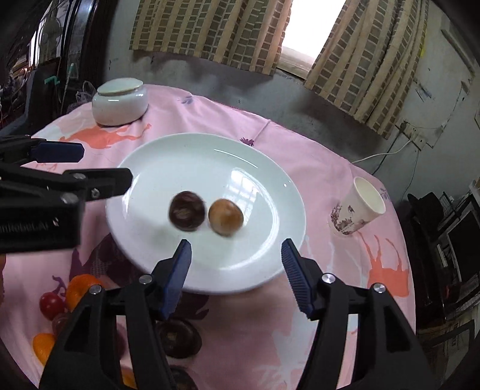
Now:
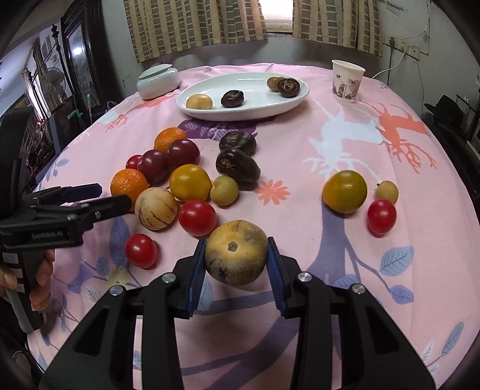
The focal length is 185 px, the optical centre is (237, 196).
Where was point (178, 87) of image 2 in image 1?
[141, 119]
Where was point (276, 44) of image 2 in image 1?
[280, 85]
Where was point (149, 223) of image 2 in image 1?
out of view
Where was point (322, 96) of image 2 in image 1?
[314, 222]
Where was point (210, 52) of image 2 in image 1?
[205, 67]
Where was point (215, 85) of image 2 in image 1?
[180, 150]
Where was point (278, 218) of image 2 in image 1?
out of view
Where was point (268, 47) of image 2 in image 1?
[269, 85]
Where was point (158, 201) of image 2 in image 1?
out of view
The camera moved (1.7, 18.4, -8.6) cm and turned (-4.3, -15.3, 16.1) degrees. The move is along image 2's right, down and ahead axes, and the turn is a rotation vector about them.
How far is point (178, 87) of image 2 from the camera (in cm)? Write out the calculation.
In image 1: (141, 119)
Lens distortion: too large to triangulate
Depth: about 47.5 cm
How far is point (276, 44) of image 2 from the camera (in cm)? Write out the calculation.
In image 1: (280, 85)
Lens distortion: too large to triangulate
Depth: about 75.6 cm
